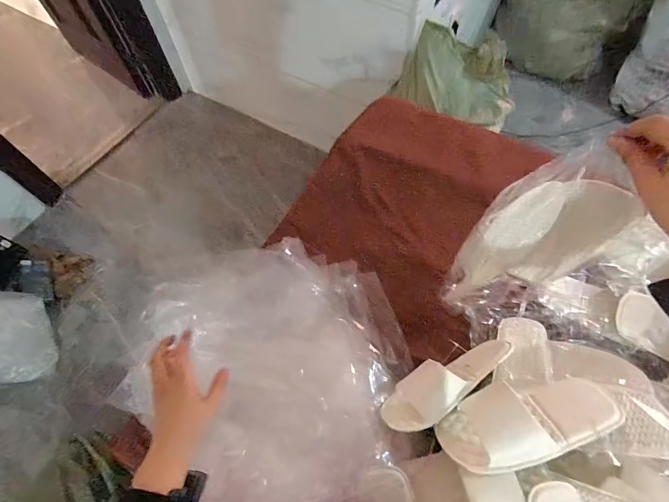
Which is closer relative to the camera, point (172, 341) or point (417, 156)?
point (172, 341)

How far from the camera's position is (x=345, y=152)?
33.45 inches

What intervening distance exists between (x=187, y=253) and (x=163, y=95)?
39.88 inches

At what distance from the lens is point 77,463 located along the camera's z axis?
105.7 centimetres

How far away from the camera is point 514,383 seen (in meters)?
0.58

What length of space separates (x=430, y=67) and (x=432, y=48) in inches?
2.66

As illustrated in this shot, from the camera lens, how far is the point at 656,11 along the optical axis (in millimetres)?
1747

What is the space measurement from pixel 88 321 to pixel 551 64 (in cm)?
273.1

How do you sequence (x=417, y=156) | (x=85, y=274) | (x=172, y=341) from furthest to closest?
1. (x=85, y=274)
2. (x=417, y=156)
3. (x=172, y=341)

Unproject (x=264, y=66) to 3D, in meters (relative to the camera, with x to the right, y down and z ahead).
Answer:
(-0.366, -0.968, 1.881)

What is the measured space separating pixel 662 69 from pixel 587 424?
214.5cm

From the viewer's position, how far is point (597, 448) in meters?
0.48

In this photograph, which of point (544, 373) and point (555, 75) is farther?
point (555, 75)

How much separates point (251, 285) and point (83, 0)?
6.651 feet

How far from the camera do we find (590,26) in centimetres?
188.7

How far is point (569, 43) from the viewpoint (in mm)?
1988

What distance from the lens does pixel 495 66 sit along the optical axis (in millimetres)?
1122

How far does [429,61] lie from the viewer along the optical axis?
1115mm

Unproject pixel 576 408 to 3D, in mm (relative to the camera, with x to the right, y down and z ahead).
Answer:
(355, 231, 510)

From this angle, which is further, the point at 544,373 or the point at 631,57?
the point at 631,57

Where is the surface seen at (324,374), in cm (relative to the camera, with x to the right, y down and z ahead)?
(-1.6, 20.5, 58.4)

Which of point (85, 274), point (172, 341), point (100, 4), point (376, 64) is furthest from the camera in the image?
point (100, 4)

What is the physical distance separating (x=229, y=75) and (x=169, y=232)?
91.4 cm
